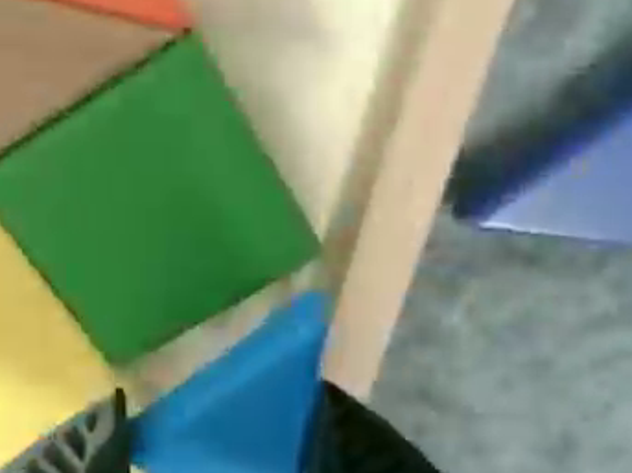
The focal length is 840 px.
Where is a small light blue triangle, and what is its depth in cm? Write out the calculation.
Pixel: (240, 433)
Endpoints: (146, 409), (312, 434)
Size in the image = sqrt((312 - 146)^2 + (434 - 409)^2) = 168 px
Actual size ≈ 2.4 cm
Distance = focal length * actual size / size in the image = 840 * 2.4 / 168 = 12.0 cm
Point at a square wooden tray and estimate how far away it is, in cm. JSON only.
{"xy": [404, 157], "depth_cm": 10.9}
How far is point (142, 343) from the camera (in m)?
0.11
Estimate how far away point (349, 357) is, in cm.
12.5
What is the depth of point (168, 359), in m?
0.13
